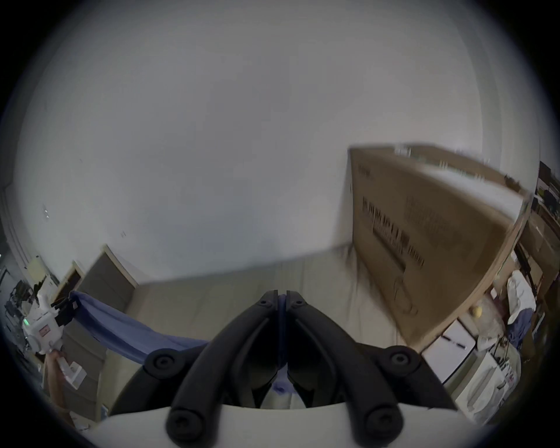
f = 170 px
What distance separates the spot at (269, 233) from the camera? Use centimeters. 73.8 centimeters
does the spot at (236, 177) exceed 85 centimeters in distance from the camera No
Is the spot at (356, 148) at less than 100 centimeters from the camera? Yes
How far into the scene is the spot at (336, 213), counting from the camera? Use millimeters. 708 millimeters
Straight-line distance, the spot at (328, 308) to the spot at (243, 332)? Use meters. 0.580 meters
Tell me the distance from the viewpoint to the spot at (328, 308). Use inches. 21.4 inches
